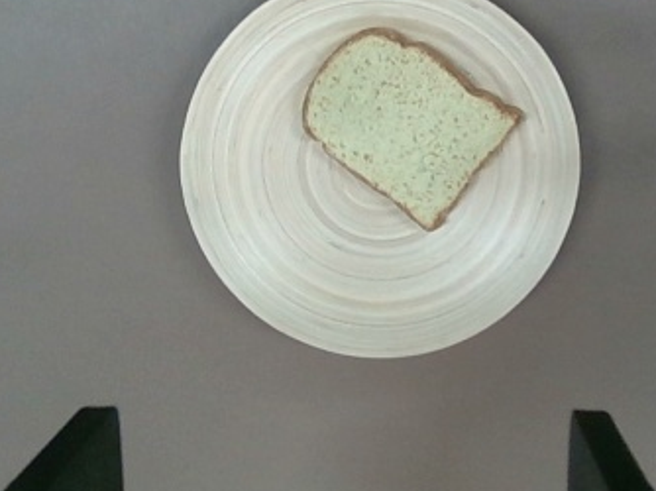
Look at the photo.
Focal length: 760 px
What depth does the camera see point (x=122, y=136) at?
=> ~0.62 metres
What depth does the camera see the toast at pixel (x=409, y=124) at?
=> ~0.57 metres
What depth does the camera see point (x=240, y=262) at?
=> ~0.61 metres
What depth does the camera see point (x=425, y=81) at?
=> ~0.55 metres
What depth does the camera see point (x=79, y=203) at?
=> ~0.64 metres
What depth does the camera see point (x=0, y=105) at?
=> ~0.62 metres
